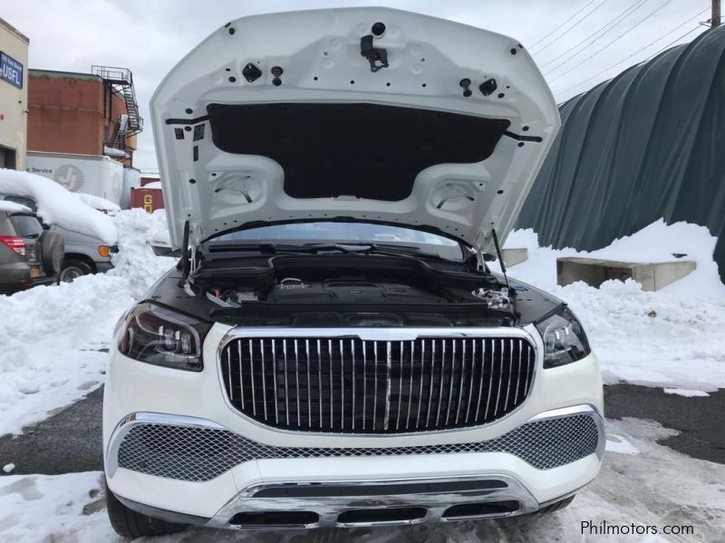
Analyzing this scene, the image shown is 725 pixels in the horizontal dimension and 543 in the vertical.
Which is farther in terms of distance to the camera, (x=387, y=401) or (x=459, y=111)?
(x=459, y=111)

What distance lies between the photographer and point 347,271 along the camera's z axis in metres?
3.28

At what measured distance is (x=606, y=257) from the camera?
1134 cm

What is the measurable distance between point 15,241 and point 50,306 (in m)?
1.85

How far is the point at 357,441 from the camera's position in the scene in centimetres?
201

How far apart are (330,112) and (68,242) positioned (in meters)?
8.24

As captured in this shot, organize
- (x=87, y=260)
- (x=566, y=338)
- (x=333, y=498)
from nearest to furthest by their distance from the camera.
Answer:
(x=333, y=498) → (x=566, y=338) → (x=87, y=260)

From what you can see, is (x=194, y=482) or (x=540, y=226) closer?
(x=194, y=482)

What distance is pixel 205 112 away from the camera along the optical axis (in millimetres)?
2719

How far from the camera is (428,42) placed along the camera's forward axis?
2.51 metres

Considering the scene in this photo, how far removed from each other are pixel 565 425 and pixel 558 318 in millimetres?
486

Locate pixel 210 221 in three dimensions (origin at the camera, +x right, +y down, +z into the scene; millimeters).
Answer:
(-946, -313, 3344)

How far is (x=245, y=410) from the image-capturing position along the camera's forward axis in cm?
198

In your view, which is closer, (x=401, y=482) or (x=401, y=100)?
(x=401, y=482)

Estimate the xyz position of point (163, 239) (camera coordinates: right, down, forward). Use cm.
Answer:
(-128, -21, 346)

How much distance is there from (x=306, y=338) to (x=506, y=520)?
146 cm

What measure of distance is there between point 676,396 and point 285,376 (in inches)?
171

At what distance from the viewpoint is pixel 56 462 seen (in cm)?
322

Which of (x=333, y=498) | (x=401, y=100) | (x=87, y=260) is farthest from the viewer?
(x=87, y=260)

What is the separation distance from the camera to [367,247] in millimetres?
3678

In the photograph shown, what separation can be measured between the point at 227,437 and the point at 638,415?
3.72 metres

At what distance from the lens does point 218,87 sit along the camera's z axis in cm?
260

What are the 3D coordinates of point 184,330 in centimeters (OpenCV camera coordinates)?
(-69, 23, 209)
